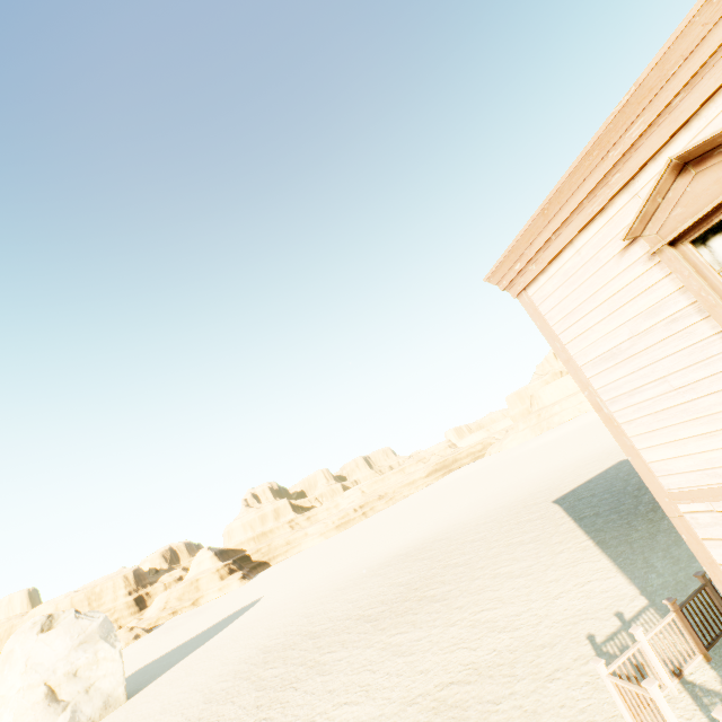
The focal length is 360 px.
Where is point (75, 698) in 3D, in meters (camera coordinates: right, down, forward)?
(-17.45, 20.62, 22.03)

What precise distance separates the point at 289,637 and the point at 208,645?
45.4 feet

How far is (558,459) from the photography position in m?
38.0

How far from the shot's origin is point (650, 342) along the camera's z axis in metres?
3.77

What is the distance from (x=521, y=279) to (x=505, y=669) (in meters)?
9.66

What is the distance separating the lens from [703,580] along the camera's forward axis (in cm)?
710

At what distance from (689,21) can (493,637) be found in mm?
13255

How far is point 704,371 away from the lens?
342cm

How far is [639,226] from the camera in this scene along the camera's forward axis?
3467 millimetres

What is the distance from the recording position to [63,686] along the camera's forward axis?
22188mm

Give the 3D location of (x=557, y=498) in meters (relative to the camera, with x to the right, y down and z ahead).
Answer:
(12.39, 8.63, 22.72)

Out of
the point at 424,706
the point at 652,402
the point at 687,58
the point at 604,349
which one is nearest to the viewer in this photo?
the point at 687,58

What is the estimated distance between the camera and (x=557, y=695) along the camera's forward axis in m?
7.34

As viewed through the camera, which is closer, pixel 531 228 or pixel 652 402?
pixel 652 402

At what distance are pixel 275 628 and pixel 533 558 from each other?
18239 millimetres

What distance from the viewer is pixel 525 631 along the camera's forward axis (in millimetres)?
10109

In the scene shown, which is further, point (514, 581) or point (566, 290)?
point (514, 581)

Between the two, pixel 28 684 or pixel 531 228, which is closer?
pixel 531 228

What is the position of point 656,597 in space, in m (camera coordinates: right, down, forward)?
(7.27, 5.82, 8.89)

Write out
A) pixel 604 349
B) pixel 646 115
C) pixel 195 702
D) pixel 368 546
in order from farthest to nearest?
pixel 368 546 → pixel 195 702 → pixel 604 349 → pixel 646 115

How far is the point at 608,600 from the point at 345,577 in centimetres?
2465

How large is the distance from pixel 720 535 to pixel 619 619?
23.4 feet

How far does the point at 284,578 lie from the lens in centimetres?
4947
